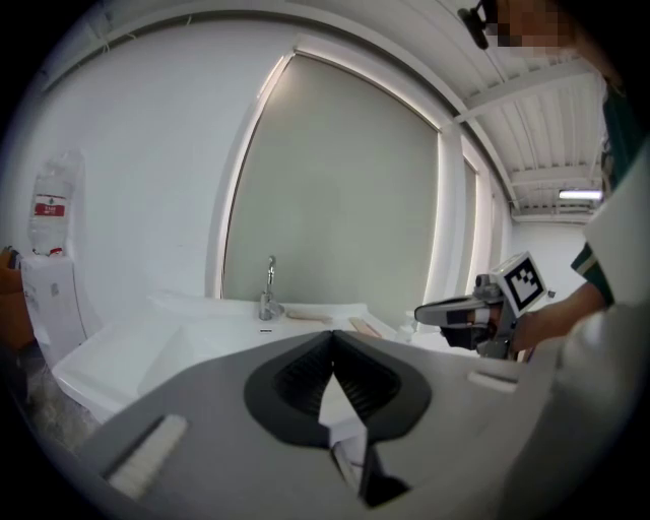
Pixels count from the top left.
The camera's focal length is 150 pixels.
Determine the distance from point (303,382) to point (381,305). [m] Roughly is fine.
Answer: 1.08 m
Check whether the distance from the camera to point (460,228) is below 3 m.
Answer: yes
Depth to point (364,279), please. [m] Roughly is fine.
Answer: 0.95 m
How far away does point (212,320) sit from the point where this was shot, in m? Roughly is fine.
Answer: 0.45 m
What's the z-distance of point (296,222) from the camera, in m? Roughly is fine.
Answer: 0.76 m
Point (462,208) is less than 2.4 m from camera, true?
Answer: yes
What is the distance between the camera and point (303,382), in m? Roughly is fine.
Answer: 0.07 m
